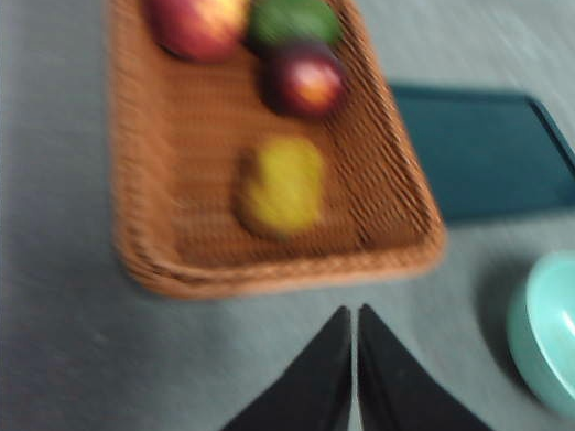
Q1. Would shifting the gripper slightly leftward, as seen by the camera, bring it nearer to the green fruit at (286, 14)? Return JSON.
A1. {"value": "yes"}

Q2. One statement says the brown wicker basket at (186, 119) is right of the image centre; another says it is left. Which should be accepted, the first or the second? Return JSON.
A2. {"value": "the second"}

